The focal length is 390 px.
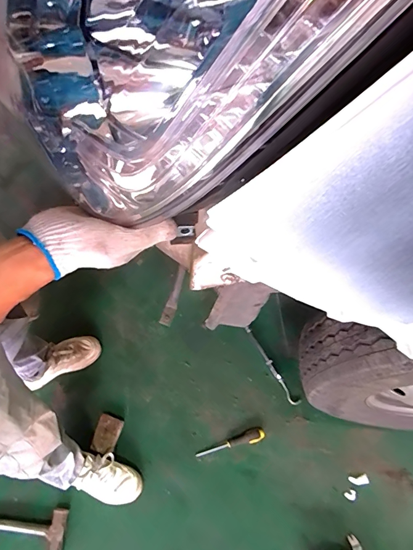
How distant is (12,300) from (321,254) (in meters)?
0.292

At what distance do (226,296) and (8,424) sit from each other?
0.390 metres

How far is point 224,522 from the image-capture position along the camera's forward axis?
0.992 meters

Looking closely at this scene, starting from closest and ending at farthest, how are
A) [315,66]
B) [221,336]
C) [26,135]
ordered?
[315,66]
[221,336]
[26,135]

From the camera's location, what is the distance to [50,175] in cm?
172.7

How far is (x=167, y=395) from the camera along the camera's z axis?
117.9 centimetres

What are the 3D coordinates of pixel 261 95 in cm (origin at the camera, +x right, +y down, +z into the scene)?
(4.0, -13.4, 31.5)

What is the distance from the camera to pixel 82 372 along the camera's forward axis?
1.197m

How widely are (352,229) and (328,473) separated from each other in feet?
3.169

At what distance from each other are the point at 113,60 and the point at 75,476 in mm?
915

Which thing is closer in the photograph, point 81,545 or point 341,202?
point 341,202

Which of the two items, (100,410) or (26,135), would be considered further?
(26,135)

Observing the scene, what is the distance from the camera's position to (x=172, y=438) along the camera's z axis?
43.77 inches

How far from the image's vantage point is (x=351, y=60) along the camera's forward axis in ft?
0.891

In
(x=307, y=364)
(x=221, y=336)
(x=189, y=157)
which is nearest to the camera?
(x=189, y=157)

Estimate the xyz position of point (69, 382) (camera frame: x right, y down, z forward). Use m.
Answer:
(-0.433, 0.341, 1.163)

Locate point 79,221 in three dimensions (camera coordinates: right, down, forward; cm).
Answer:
(-12.5, -5.2, 37.8)

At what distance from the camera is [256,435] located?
1.112 metres

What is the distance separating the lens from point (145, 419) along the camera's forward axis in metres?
1.129

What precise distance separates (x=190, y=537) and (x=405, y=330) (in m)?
0.821

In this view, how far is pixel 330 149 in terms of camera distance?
0.292m

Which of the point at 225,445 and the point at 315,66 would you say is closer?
the point at 315,66

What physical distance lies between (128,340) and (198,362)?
24.9 cm
